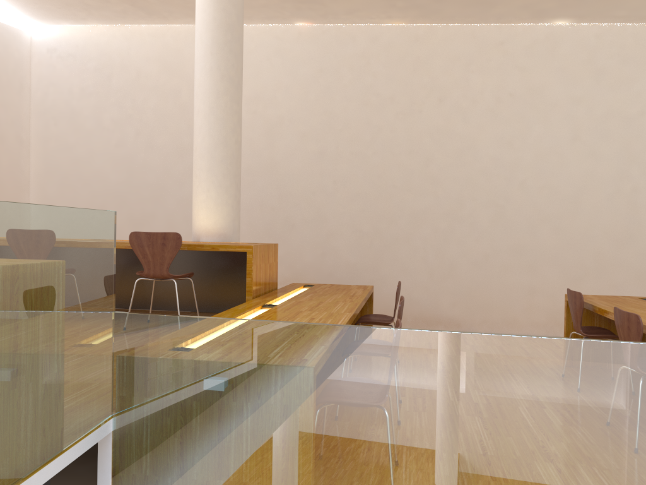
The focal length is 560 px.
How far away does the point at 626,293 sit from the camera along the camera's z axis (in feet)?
19.6

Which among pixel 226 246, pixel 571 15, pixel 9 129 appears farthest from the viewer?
pixel 9 129

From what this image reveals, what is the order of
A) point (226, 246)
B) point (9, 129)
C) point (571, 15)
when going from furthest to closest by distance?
point (9, 129) > point (571, 15) > point (226, 246)

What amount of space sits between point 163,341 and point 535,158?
16.9 feet

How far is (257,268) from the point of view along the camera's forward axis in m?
4.12

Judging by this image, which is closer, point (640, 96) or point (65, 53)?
point (640, 96)

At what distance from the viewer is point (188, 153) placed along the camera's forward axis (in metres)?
6.72

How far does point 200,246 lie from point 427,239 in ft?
9.99

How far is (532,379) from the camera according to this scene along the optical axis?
68.6 inches

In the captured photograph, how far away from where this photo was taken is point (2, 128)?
657 cm

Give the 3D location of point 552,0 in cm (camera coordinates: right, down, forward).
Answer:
(227, -239, 554)

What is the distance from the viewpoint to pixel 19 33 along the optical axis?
6803 mm

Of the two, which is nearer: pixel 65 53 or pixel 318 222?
pixel 318 222

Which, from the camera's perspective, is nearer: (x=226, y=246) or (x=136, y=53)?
(x=226, y=246)

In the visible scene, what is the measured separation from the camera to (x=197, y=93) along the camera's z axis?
193 inches

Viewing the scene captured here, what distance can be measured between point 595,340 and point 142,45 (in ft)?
21.3

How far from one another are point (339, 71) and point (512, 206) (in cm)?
247

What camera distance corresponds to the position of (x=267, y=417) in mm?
1947

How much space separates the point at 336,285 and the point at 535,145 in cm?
283

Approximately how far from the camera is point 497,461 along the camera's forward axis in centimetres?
177

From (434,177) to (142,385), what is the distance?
15.7 feet

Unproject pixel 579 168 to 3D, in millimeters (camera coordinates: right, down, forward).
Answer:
(2766, -793, 6033)

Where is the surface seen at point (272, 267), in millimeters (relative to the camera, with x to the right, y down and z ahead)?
(-413, 203, 4551)
